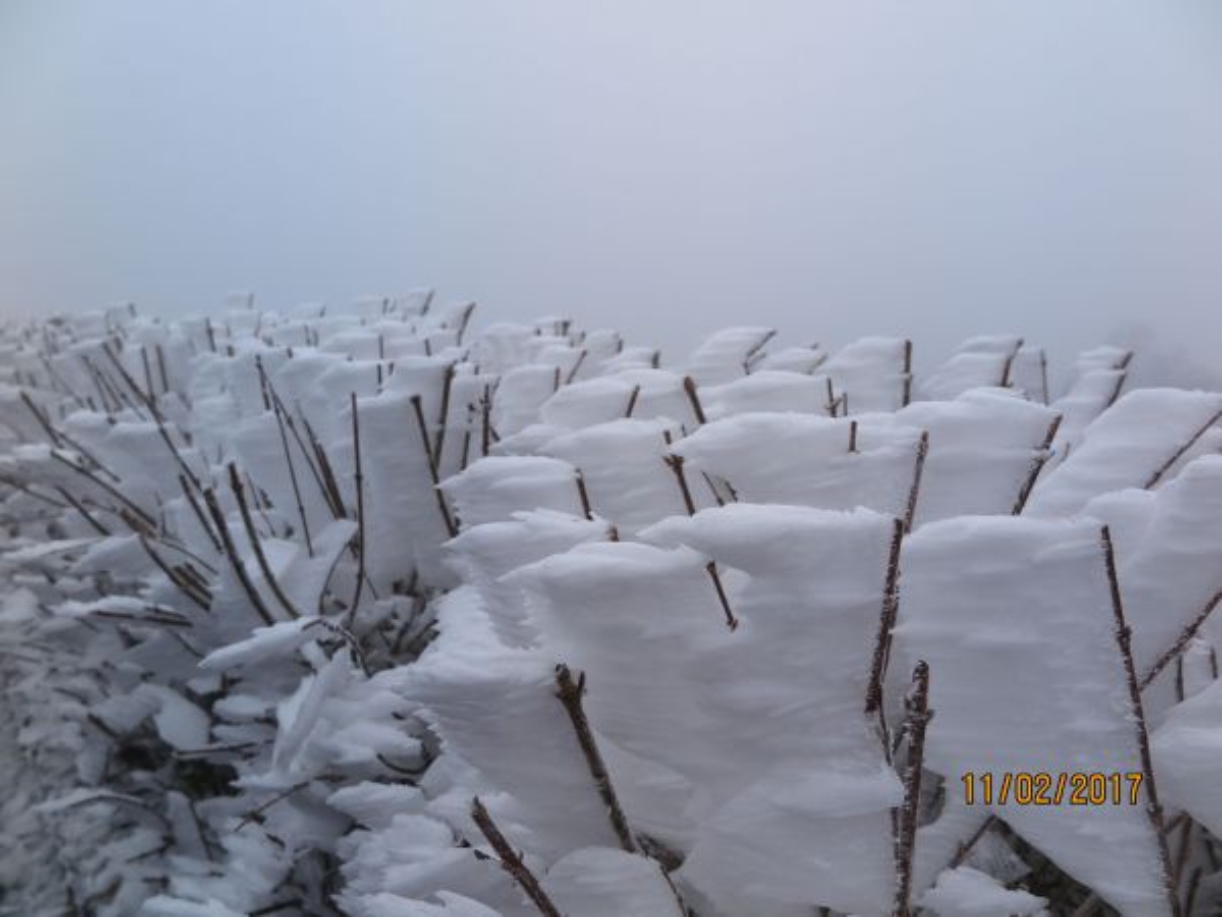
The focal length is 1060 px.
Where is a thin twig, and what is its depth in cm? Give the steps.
Pixel: (359, 512)
Edge pixels: (351, 624), (353, 392)
Span in the image = √((353 - 351)² + (624 - 392)²) = 232 px
Real span ≈ 20.0 cm
Distance from the camera = focal length × real span / span in the image = 1060 × 20.0 / 232 = 91.4 cm
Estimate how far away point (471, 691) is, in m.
0.476
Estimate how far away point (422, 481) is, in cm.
93.3
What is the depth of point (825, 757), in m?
0.461
